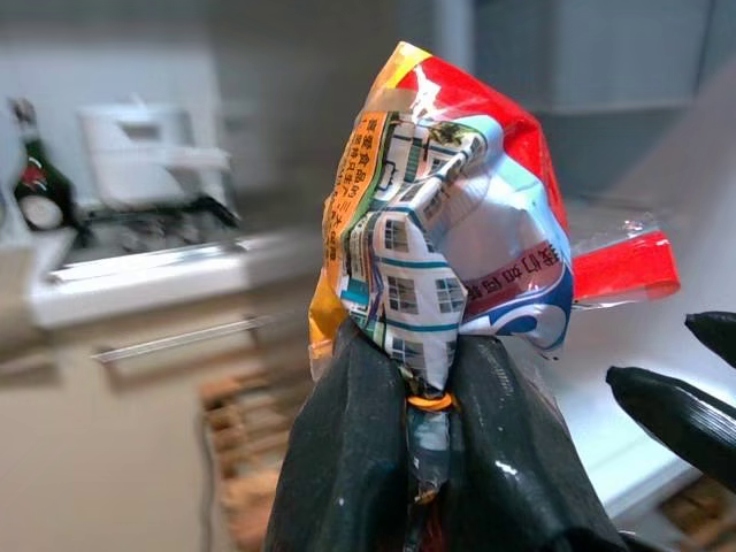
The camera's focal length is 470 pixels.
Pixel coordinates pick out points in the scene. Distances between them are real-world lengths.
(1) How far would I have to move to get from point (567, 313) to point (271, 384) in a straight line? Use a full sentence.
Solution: Measured point to point, point (567, 313) and point (271, 384) are 22.3 inches apart.
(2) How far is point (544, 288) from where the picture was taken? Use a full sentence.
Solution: Seen from the camera, point (544, 288) lies at a depth of 2.9 inches.
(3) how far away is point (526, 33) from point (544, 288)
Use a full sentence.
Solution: The distance of point (544, 288) from point (526, 33) is about 14.2 inches.
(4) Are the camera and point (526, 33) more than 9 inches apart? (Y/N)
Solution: Y
